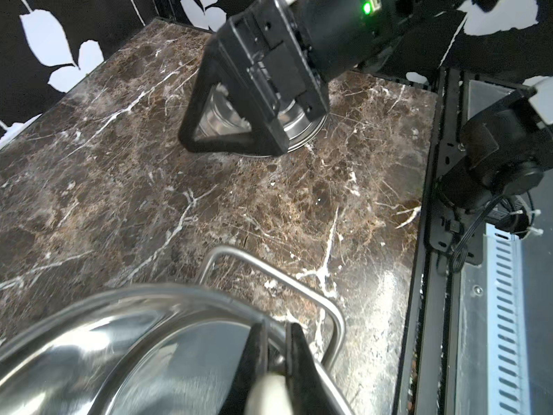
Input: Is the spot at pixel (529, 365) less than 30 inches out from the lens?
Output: Yes
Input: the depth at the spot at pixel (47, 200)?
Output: 14.6 inches
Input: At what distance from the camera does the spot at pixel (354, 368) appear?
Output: 10.7 inches
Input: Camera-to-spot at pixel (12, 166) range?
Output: 15.7 inches
